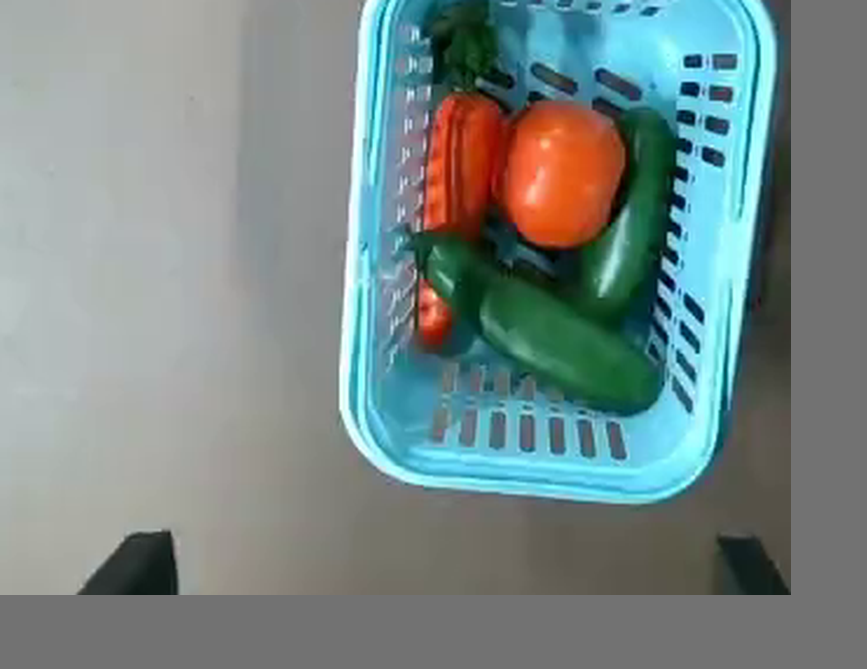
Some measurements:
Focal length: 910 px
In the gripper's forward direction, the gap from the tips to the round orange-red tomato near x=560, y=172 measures 14.7 inches.
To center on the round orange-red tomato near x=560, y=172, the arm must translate right.
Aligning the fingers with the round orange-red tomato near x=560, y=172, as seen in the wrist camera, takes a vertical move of 1.7 inches up.
